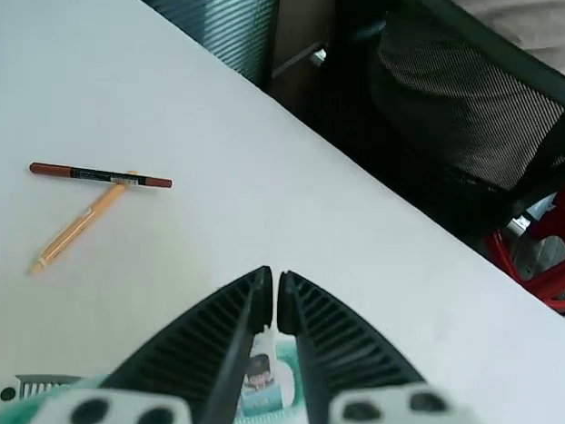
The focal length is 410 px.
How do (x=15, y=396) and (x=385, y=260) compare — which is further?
(x=385, y=260)

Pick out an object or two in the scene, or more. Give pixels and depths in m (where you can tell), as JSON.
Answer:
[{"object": "black mesh chair", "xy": [466, 115]}, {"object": "red-brown pen", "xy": [101, 174], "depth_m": 0.406}, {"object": "pouch", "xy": [267, 382]}, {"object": "yellow pen", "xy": [80, 224], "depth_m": 0.389}]

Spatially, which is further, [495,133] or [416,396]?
[495,133]

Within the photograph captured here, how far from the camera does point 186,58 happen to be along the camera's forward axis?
537mm

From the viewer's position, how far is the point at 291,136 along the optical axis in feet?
1.696

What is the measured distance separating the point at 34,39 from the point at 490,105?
1.852ft

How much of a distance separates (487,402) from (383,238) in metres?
0.196

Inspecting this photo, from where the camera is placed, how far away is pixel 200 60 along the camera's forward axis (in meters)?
0.541

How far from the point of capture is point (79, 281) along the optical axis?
372 millimetres

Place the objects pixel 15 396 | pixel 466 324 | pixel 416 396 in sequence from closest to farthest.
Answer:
pixel 416 396 < pixel 15 396 < pixel 466 324

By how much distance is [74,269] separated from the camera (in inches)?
14.80

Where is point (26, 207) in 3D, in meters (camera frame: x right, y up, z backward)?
(-0.240, 0.004, -0.393)

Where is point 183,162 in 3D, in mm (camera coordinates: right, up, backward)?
(-110, 55, -460)

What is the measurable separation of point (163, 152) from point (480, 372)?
41.4 cm

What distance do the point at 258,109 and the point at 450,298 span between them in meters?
0.324

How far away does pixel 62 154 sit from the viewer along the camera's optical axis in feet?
1.405

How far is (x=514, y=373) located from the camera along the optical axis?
1.410 feet

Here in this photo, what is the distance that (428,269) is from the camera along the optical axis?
47.0 cm
